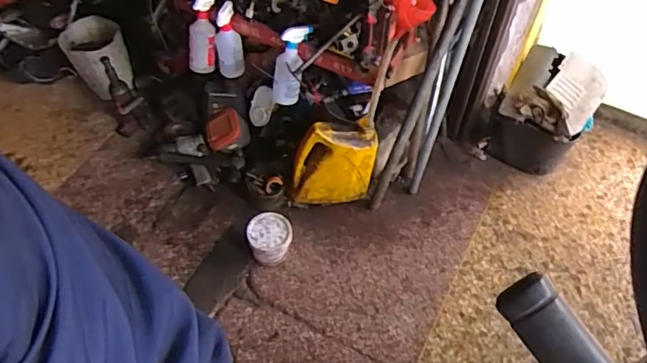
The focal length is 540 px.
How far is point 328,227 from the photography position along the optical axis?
160.0cm

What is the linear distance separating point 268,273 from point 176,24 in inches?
31.28

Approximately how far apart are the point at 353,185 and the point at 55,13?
1.335 m

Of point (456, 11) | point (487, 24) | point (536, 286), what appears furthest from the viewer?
point (487, 24)

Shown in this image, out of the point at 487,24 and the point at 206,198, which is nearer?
the point at 487,24

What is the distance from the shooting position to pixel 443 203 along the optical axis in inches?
65.45

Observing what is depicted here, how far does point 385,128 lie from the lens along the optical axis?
162.4 cm

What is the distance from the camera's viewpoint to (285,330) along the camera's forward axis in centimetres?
143.8

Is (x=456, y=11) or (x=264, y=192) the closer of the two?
(x=456, y=11)

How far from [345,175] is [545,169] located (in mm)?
678

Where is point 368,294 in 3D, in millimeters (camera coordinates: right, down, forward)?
(127, 317, 1496)

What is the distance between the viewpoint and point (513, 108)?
1593 millimetres

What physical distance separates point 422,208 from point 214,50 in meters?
0.779

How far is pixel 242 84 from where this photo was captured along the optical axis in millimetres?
1738

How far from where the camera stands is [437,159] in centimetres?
175.1

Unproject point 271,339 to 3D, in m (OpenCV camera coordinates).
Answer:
(-0.135, 0.418, 1.425)

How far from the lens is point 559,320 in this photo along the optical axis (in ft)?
0.893

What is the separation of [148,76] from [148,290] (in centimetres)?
163.1

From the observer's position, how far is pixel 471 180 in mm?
1715

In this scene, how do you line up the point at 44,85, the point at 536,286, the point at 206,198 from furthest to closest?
1. the point at 44,85
2. the point at 206,198
3. the point at 536,286

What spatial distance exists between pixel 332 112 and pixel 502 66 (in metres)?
0.534

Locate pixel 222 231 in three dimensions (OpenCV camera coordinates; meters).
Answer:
(-0.298, 0.148, 1.606)

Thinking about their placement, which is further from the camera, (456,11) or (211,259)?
(211,259)
